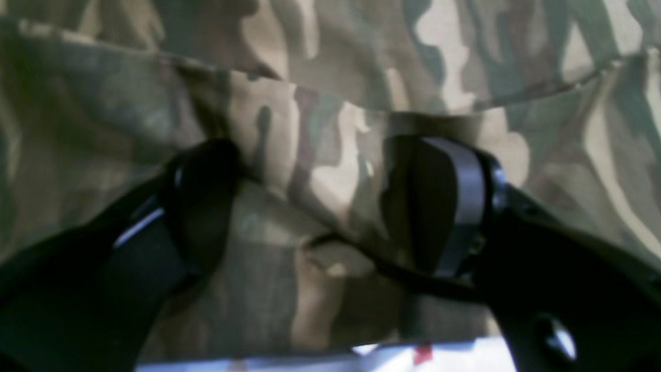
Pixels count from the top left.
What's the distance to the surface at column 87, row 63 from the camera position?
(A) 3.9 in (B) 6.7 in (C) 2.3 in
A

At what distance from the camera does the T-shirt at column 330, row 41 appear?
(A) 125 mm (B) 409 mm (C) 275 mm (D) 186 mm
A

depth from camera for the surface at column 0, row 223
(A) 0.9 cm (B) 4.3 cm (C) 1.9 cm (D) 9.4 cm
D

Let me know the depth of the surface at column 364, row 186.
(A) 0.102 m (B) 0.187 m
A

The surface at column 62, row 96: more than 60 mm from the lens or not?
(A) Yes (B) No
A

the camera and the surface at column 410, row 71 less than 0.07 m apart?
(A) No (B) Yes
A

